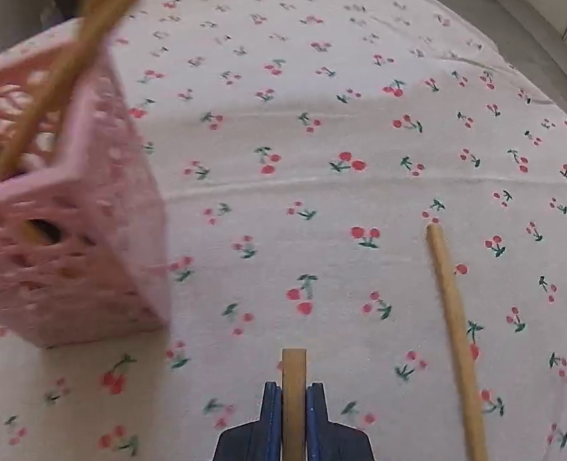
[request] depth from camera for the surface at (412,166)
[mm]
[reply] The surface at (412,166) sits about 209 mm away.
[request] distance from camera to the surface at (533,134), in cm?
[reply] Roughly 23.3 cm from the viewpoint.
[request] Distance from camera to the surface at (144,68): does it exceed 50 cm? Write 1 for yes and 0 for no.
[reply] 0
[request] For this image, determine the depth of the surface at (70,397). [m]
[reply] The depth is 0.146 m.
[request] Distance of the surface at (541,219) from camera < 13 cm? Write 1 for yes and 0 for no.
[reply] 0
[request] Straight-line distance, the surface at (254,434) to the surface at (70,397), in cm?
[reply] Roughly 10.7 cm in a straight line.
